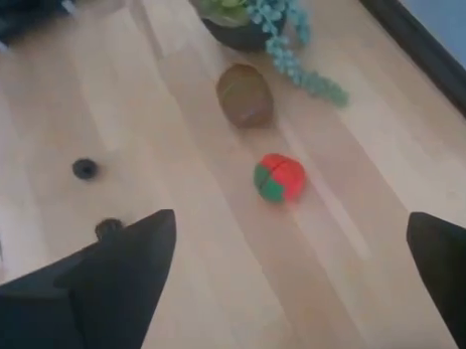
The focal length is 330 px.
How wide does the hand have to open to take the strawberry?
The width across the strawberry works out to 4.7 centimeters.
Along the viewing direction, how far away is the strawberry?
The estimated depth of the strawberry from the camera is 28.5 centimeters.
